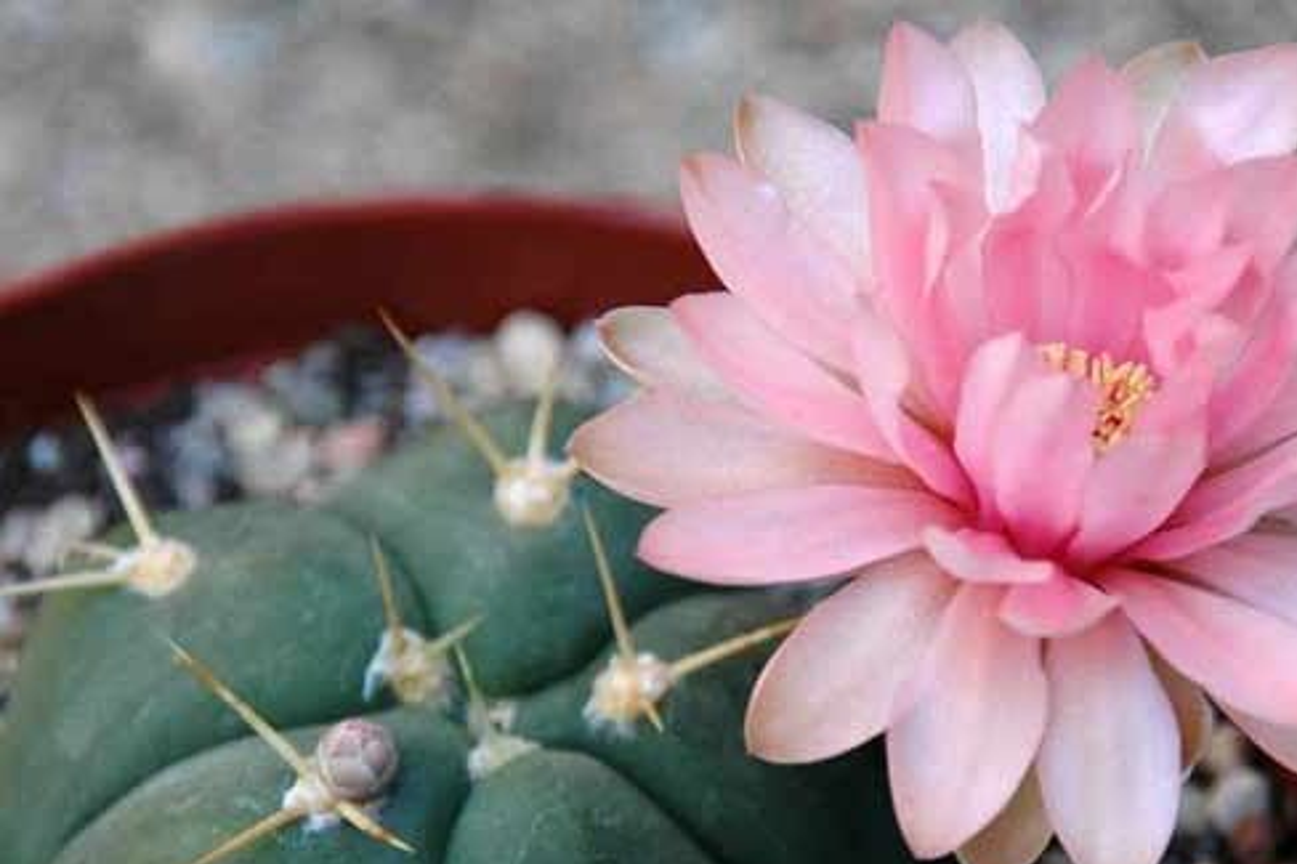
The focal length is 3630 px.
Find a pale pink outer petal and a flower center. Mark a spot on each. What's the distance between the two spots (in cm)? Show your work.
Pale pink outer petal: pixel (708, 453), depth ≈ 25.8 cm
Flower center: pixel (1109, 389), depth ≈ 25.8 cm
Offset across the image ≈ 2.9 cm
Depth offset = 25.8 − 25.8 = 0.0 cm
Distance = √(offset across the image² + depth offset²) = √(2.9² + 0.0²) = 2.9 cm
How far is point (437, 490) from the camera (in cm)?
29.9
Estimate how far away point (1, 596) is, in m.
0.366
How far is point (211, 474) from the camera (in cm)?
38.4
